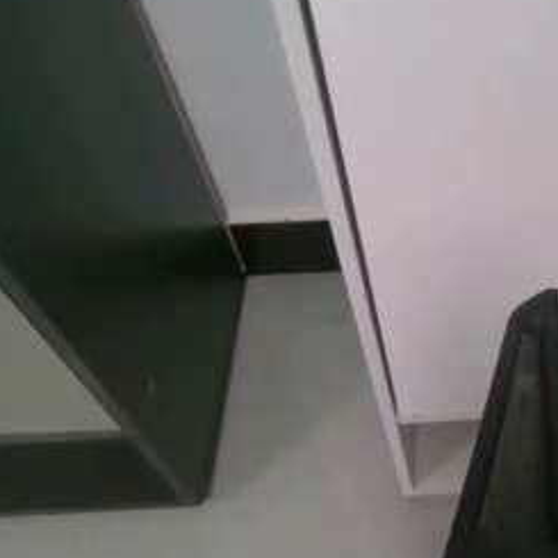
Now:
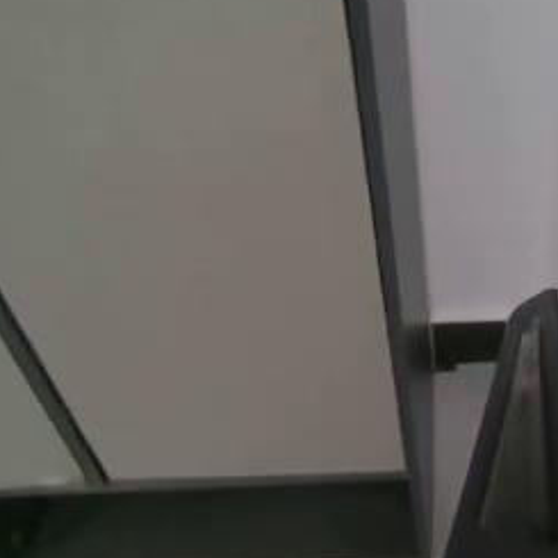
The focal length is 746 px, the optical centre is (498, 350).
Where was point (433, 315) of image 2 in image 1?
[231, 216]
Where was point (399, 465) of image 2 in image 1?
[115, 425]
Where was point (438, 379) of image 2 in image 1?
[252, 284]
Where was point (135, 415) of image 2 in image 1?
out of view
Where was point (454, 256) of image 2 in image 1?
[233, 149]
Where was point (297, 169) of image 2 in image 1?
out of view
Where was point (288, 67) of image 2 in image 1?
out of view
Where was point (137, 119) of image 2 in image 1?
out of view
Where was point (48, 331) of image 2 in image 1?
out of view
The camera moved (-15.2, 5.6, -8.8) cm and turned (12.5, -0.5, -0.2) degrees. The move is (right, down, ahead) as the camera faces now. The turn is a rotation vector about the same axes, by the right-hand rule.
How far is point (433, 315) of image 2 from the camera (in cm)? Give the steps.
Match in image 1: (231, 216)
Lens distortion: small
Without the rotation = (231, 216) rotated by (-12.5, 0.5, 0.2) degrees = (242, 379)
Disparity in x = 242 − 433 = -191 px
Pixels from centre = 242 − 498 = -256 px
Depth = (focal length × move right − pixels from centre × move ahead) ÷ disparity = (746 × (-15.2) − (-256) × (-8.8)) ÷ (-191) = (-11339.2 − 2252.8) ÷ (-191) = -13592 ÷ (-191) = 71.2 cm
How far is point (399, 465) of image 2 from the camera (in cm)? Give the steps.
Match in image 1: (115, 425)
Lens distortion: small
Without the rotation = (115, 425) rotated by (-12.5, 0.5, 0.2) degrees = (105, 594)
Disparity in x = 105 − 399 = -294 px
Pixels from centre = 105 − 498 = -393 px
Depth = (focal length × move right − pixels from centre × move ahead) ÷ disparity = (746 × (-15.2) − (-393) × (-8.8)) ÷ (-294) = (-11339.2 − 3458.4) ÷ (-294) = -14797.6 ÷ (-294) = 50.3 cm
